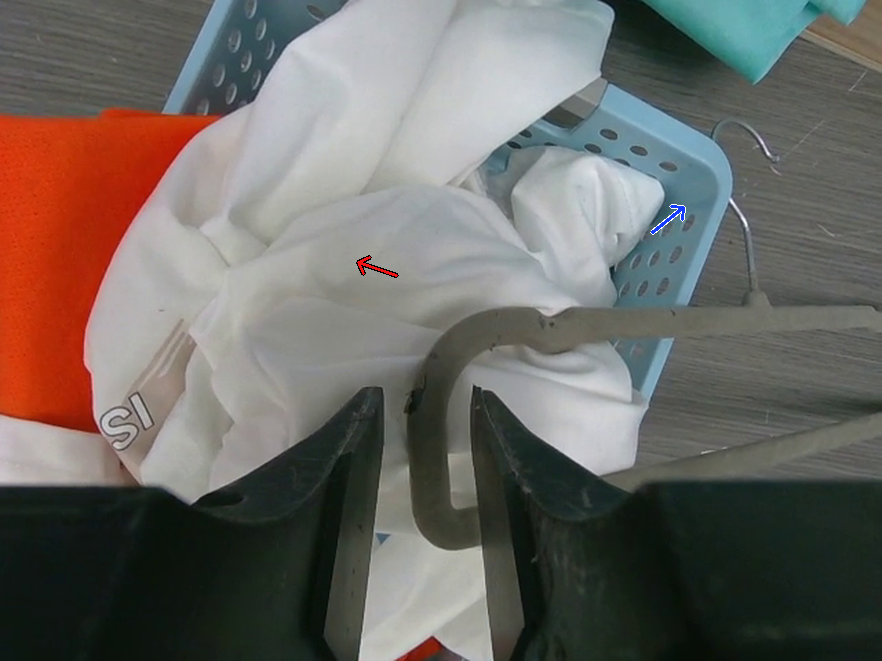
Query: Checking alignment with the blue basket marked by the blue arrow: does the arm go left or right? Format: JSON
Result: {"value": "right"}
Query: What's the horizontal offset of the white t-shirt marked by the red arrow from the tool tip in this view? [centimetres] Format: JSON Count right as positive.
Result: {"right_cm": -2.0}
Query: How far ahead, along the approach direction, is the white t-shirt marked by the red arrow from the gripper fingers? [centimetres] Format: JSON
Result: {"value_cm": 3.8}
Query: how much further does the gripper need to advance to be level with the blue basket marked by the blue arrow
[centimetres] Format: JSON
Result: {"value_cm": 11.2}
